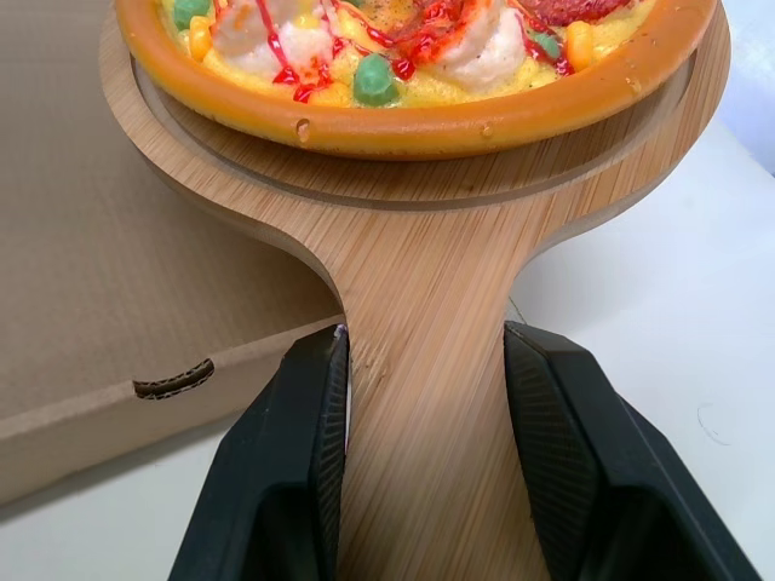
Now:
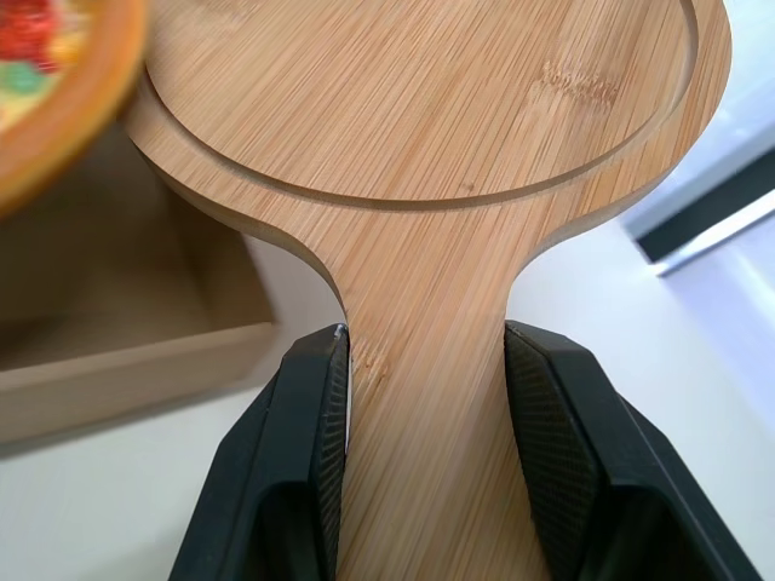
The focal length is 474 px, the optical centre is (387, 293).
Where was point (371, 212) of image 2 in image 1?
moved
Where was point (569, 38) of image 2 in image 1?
out of view
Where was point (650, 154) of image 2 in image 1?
moved
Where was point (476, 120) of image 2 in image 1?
hidden
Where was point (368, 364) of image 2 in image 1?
moved
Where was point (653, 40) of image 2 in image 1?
out of view
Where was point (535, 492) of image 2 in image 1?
on the gripper
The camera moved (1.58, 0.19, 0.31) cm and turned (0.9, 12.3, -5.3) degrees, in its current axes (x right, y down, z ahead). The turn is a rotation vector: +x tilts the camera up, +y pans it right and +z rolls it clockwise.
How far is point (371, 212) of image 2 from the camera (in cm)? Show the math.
Match in image 1: it moved, so can't triangulate
Estimated depth ≈ 11.7 cm
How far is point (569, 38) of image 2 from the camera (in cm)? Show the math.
Match in image 1: out of view, so can't triangulate
Estimated depth ≈ 14.8 cm
